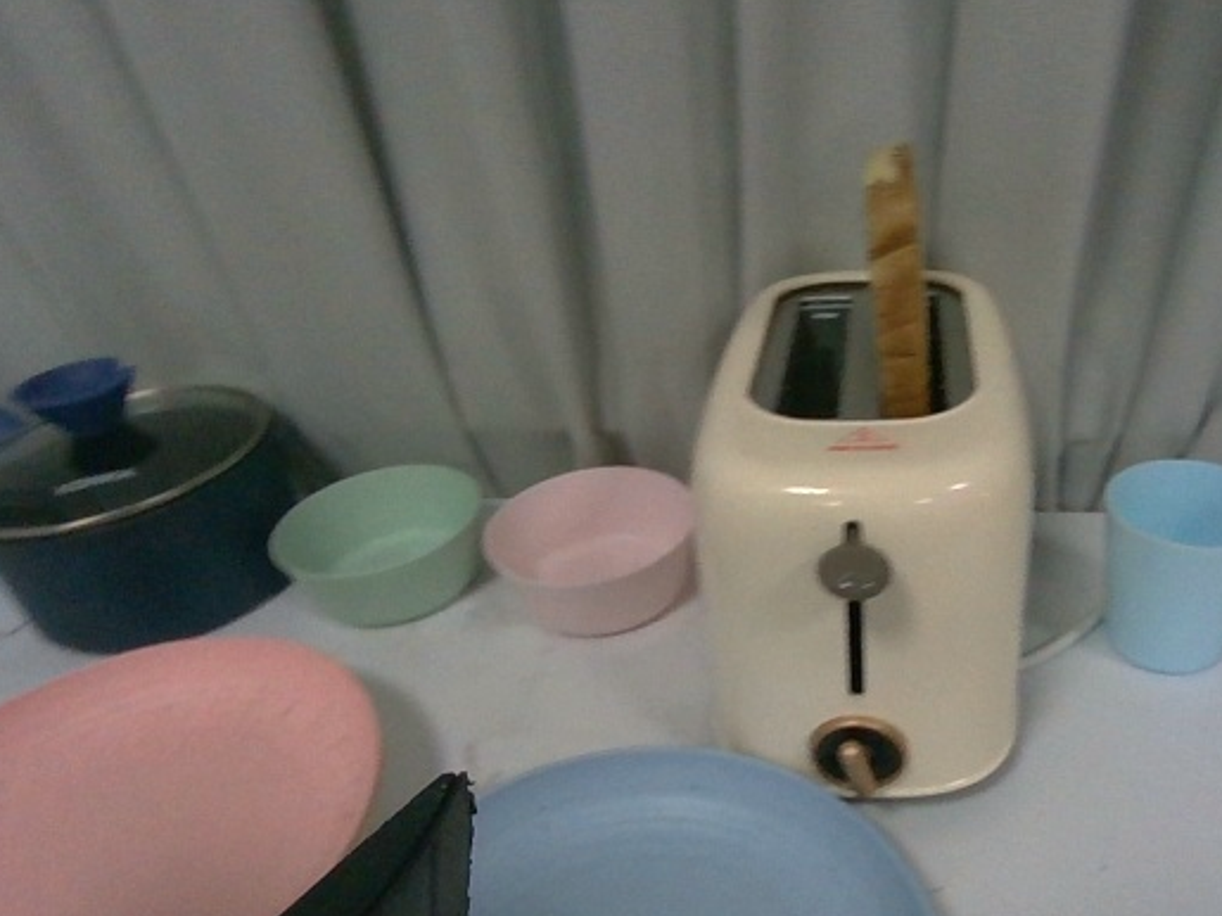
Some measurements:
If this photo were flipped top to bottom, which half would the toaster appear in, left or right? right
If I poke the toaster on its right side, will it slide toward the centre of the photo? yes
